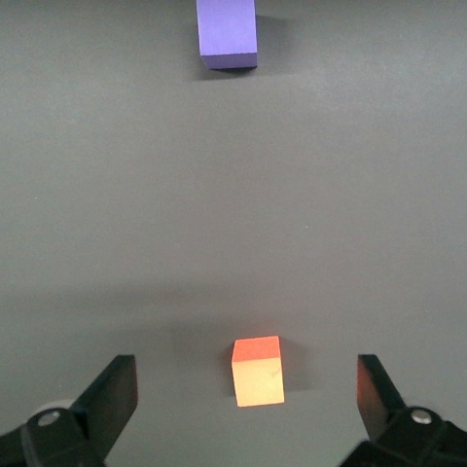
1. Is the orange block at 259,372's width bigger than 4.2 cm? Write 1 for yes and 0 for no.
1
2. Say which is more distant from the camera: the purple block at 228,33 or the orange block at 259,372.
The orange block.
